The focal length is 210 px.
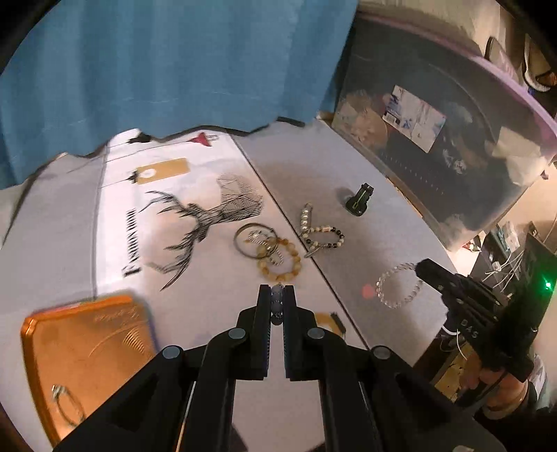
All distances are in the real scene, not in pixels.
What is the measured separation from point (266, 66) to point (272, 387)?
1.839 ft

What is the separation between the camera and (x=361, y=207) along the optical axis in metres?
0.392

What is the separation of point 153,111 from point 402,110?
1.906 feet

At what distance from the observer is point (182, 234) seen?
29.7cm

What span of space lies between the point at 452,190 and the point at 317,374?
0.518 metres

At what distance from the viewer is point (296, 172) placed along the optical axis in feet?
1.468

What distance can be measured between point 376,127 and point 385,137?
4.2 centimetres

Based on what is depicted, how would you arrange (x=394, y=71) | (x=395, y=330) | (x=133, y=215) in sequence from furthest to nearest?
(x=394, y=71), (x=133, y=215), (x=395, y=330)

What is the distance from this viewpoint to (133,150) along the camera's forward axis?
0.395 metres

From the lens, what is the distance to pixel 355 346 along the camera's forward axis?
25.0 cm

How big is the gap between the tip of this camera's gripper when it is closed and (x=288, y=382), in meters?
0.158

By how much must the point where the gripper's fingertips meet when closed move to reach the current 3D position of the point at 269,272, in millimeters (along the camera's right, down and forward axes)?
(-10, 15, 163)

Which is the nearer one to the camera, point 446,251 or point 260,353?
point 260,353

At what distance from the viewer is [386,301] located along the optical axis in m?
0.301

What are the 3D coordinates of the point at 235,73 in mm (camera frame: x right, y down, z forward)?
(-89, -350, 357)

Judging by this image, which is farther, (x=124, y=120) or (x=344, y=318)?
(x=124, y=120)

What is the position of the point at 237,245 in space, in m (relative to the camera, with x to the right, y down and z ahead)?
(-0.057, 0.013, 0.308)

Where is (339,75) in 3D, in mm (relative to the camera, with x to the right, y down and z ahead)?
(196, -508, 517)

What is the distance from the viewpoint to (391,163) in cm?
50.6

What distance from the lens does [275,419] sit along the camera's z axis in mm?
177

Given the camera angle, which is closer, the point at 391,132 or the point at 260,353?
the point at 260,353

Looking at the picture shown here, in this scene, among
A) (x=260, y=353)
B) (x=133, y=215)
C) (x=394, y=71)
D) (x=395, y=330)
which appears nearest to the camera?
(x=260, y=353)

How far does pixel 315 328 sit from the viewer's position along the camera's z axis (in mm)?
83

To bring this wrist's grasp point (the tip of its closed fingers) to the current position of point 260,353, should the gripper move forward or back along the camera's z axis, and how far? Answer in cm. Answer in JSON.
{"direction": "back", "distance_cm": 5.8}

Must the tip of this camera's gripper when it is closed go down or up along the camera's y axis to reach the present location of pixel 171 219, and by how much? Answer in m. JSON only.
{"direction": "up", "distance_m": 0.060}

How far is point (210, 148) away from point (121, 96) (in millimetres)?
276

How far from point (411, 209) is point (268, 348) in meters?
0.530
